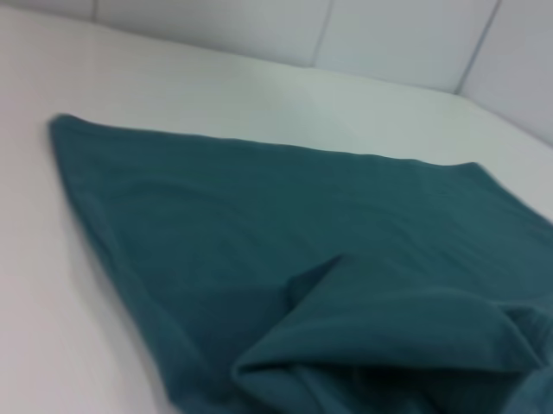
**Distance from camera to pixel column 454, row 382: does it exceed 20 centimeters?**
Yes

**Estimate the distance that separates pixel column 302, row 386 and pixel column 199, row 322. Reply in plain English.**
About 7.2 centimeters.

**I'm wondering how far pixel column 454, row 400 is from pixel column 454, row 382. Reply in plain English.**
It comes to 1.0 centimeters.

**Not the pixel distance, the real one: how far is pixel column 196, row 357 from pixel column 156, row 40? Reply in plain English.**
Approximately 68.9 centimeters.

